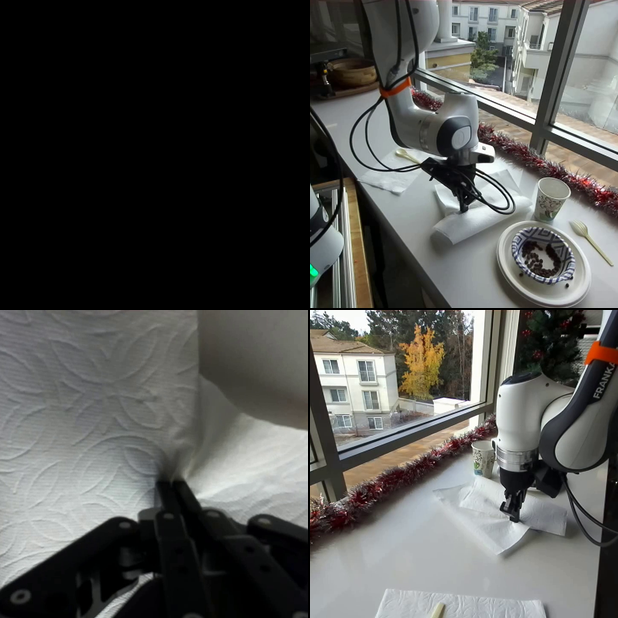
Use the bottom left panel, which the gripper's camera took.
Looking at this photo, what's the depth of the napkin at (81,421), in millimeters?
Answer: Looks like 161 mm.
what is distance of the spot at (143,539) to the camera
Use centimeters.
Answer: Around 12.1 cm.
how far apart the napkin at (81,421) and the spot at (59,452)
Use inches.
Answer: 0.8 in
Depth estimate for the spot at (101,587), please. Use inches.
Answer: Somewhere near 4.4 in.
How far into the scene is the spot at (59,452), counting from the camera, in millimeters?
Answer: 165 mm or so.
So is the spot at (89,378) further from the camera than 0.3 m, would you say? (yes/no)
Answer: No
